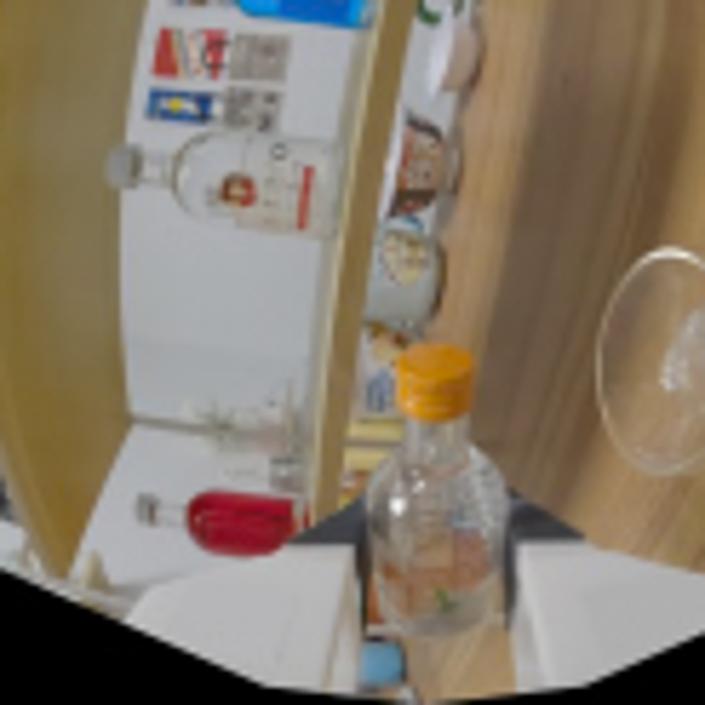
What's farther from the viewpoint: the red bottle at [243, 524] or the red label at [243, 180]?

red bottle

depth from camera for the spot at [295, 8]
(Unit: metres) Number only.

0.148

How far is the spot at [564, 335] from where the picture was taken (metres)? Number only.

0.312

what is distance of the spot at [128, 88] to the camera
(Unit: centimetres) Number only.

30.0

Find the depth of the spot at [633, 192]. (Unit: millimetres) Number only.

234

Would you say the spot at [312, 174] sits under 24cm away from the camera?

yes

